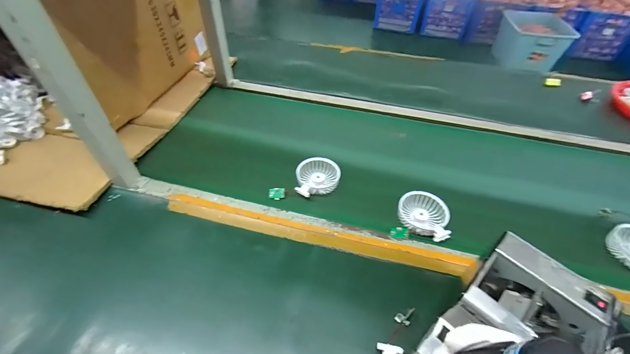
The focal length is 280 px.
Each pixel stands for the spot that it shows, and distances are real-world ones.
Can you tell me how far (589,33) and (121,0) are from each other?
282.2cm

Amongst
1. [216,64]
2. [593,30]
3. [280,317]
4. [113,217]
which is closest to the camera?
[280,317]

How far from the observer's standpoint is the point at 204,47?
3.061 ft

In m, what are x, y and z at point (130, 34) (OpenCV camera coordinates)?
(-0.427, -0.329, 0.659)

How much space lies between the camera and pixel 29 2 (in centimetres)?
35.6

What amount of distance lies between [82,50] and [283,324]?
23.61 inches

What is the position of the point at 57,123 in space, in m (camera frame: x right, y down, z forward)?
(-0.648, -0.133, 0.716)

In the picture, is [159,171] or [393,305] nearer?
[393,305]

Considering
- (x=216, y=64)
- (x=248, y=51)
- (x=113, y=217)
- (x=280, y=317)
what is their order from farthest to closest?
(x=248, y=51) > (x=216, y=64) > (x=113, y=217) > (x=280, y=317)

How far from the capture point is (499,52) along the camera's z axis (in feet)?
7.48

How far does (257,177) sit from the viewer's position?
0.89 metres

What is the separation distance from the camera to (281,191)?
1.933 ft

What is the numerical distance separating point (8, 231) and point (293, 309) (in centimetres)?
53.9

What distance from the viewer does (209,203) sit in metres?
0.57

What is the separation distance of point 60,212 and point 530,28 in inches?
109.85

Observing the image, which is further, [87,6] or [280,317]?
[87,6]

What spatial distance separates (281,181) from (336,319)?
0.55 meters

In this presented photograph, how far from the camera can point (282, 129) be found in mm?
945

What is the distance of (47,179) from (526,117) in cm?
135.1

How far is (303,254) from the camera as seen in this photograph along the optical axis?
50.3cm

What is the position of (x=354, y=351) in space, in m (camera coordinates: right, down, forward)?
(0.056, 0.244, 0.398)

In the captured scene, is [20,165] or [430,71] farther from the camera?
[430,71]

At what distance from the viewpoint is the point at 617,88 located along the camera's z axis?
0.83 m
